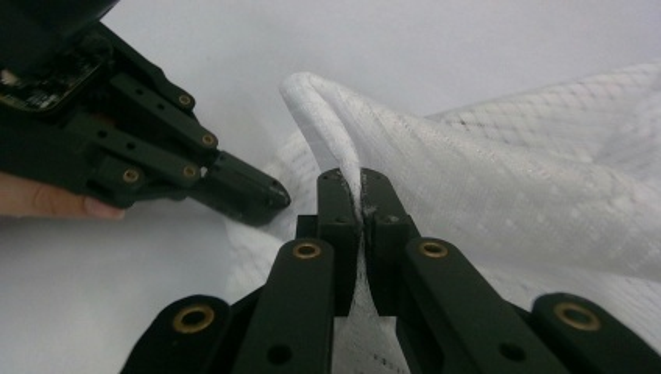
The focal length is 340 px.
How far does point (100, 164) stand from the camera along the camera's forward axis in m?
0.119

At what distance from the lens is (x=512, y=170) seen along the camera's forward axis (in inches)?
5.67

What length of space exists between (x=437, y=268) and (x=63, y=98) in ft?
0.443

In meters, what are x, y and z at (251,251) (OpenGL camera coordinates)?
(-0.038, -0.032, -0.165)

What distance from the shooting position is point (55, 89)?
11.9 cm

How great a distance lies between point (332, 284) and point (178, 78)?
0.744ft

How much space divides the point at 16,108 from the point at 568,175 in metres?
0.206

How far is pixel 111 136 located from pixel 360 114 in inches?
3.66

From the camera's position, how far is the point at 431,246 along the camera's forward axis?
0.245ft

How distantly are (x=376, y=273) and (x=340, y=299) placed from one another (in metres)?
0.011

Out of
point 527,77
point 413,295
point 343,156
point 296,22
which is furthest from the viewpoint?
point 296,22

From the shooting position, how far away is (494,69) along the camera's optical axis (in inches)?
7.79

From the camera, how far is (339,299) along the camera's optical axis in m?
0.080

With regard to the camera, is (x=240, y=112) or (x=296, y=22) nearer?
(x=240, y=112)

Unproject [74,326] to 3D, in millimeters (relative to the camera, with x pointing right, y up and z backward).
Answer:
(-126, -69, -166)

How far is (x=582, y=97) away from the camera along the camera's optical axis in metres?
0.166

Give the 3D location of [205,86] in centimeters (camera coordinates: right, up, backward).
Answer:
(-8.6, 6.9, -23.1)

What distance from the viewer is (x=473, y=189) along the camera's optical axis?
0.473 ft

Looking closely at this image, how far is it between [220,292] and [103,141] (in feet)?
0.274

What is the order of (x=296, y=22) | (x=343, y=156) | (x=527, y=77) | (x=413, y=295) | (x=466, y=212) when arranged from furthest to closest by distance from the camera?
(x=296, y=22) → (x=527, y=77) → (x=466, y=212) → (x=343, y=156) → (x=413, y=295)

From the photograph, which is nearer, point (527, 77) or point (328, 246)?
point (328, 246)

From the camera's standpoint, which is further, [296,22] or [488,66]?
[296,22]

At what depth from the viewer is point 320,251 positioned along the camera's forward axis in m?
0.073
